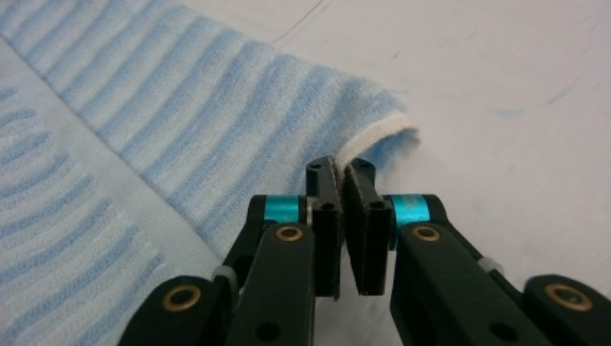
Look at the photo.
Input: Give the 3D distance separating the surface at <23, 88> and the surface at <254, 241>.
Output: Around 18.6 centimeters
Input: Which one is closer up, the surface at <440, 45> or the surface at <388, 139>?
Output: The surface at <388, 139>
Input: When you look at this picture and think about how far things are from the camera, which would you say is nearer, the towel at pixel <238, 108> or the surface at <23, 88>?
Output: The towel at pixel <238, 108>
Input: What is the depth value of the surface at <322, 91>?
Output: Around 12.8 centimeters
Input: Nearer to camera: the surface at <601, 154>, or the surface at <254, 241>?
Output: The surface at <254, 241>
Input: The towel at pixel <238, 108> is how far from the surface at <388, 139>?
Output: Around 6.4 centimeters
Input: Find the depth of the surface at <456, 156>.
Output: Around 12.7 centimeters
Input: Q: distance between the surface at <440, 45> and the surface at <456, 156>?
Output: Around 6.6 centimeters
